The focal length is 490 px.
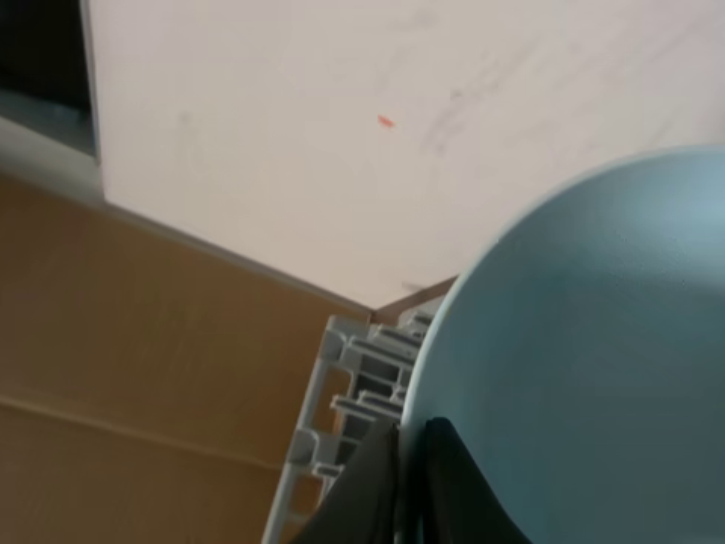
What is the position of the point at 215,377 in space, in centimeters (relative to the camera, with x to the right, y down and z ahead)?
(-16.3, 11.8, 56.4)

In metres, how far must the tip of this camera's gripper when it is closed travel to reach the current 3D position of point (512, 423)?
0.042

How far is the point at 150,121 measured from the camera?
39.9cm

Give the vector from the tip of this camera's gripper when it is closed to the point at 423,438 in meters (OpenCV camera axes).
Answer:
(0.003, -0.004, -0.007)

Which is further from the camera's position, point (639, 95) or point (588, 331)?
point (639, 95)

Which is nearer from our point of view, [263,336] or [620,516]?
[620,516]

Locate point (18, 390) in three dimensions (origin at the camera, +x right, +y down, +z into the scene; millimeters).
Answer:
(-324, 113, 491)

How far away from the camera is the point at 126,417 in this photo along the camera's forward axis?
20.50 inches

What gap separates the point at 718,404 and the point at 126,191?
54.0cm

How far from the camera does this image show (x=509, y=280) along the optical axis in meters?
0.114

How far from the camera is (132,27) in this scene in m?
0.313

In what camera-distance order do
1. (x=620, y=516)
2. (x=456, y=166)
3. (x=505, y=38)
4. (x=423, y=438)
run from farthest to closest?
(x=456, y=166)
(x=505, y=38)
(x=620, y=516)
(x=423, y=438)

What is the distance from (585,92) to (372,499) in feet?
0.823

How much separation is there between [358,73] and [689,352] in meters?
0.232

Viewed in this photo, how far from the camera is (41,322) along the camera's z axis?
51.0 cm

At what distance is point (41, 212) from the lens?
1.750 feet

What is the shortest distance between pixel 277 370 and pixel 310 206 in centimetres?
23.8

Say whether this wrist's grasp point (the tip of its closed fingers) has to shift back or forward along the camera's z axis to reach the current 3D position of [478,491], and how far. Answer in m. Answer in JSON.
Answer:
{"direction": "back", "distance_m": 0.031}

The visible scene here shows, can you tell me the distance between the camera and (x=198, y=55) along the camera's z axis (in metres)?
0.316

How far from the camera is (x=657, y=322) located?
0.403 feet

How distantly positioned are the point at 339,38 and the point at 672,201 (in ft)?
0.706

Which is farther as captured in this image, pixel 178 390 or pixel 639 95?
pixel 178 390

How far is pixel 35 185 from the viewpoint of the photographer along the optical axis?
537mm

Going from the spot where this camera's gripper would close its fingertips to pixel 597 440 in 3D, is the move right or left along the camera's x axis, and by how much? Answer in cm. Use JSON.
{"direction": "right", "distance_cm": 5.5}

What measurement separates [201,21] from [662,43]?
9.67 inches

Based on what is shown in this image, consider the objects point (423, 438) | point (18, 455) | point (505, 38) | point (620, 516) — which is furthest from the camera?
point (18, 455)

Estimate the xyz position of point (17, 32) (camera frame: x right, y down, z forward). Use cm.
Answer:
(-31.6, -22.0, 47.8)
